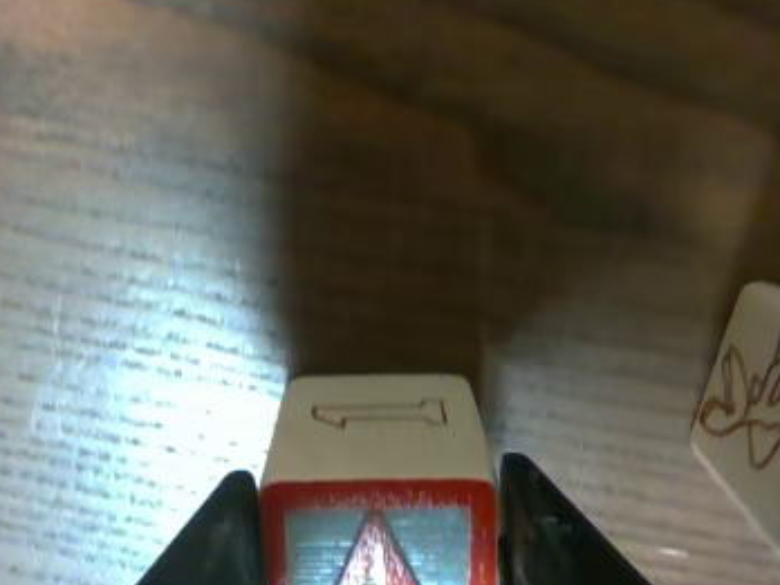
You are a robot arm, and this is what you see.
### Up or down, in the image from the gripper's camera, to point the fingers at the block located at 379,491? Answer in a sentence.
For the jaws to point directly at the block located at 379,491, the camera frame direction is up.

